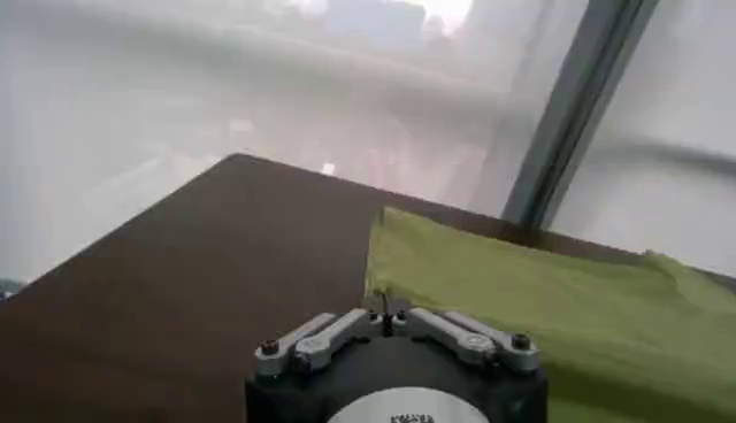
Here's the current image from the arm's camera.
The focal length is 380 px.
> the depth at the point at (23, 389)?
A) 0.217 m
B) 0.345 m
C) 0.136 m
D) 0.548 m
A
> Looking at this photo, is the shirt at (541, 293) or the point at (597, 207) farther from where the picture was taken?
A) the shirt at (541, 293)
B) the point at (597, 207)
B
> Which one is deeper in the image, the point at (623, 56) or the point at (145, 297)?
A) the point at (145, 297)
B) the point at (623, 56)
B
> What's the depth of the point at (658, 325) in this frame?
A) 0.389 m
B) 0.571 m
A
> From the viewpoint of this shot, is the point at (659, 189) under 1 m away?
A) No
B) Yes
B
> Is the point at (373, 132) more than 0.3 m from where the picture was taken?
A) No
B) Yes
B
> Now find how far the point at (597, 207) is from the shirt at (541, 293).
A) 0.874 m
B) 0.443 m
B
